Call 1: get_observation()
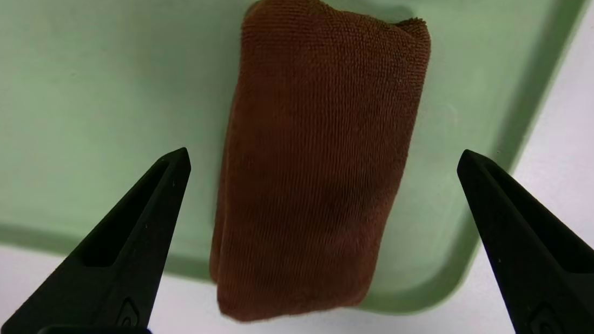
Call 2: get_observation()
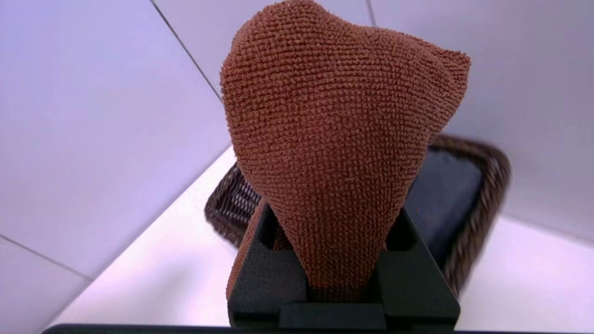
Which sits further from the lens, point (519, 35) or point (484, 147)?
point (484, 147)

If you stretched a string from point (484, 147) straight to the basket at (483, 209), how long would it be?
approximately 6.2 cm

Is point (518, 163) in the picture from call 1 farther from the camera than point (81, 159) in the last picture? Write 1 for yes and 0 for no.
0

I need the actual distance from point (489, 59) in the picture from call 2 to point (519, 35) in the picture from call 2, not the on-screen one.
approximately 2.5 cm

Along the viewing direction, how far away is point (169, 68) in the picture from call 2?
approximately 51.7 cm

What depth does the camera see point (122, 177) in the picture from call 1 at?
approximately 19.0 cm

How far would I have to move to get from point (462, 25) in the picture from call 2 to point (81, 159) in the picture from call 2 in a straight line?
approximately 52.9 cm

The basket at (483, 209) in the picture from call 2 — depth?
approximately 23.0 cm

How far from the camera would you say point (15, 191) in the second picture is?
approximately 42.8 cm

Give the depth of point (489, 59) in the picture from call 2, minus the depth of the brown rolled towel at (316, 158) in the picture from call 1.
9.5 cm

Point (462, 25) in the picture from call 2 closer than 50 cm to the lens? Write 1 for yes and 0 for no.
1

